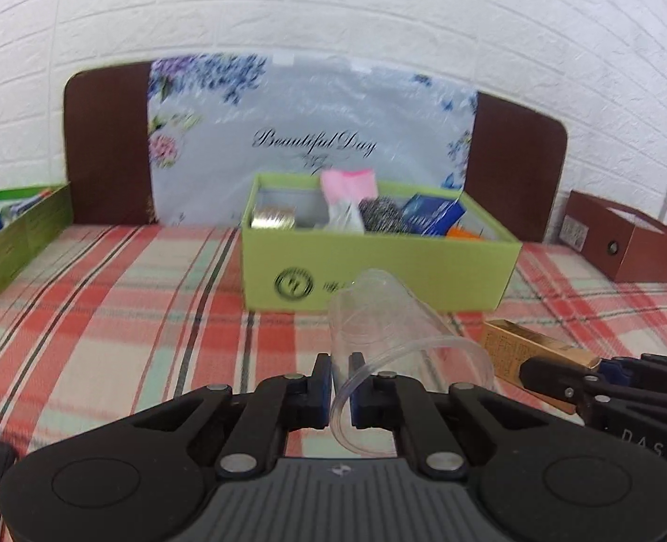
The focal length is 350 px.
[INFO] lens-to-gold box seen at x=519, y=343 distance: 8 inches.
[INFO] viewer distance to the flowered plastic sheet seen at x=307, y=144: 19 inches.
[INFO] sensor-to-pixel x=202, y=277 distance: 15 inches.
